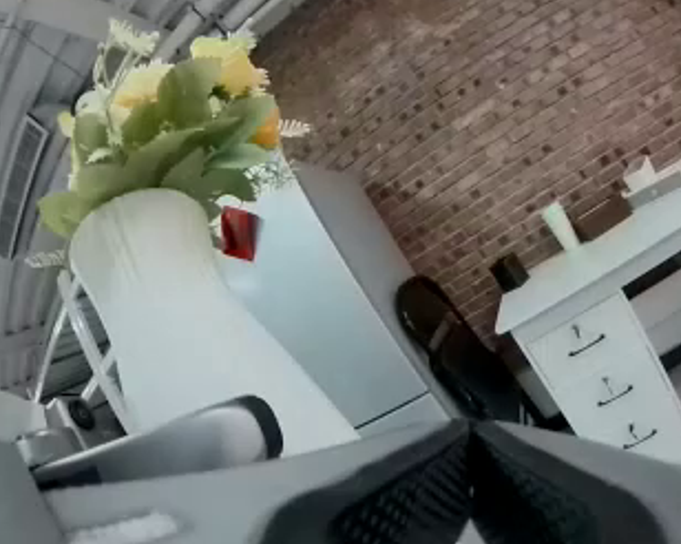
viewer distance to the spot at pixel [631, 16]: 86.2 cm
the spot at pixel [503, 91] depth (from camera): 121.3 cm
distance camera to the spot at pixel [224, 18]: 153.0 cm
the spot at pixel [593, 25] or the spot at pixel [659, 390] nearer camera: The spot at pixel [659, 390]
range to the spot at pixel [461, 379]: 99.0 cm
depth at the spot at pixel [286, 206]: 103.7 cm
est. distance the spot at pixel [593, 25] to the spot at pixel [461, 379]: 160.4 cm
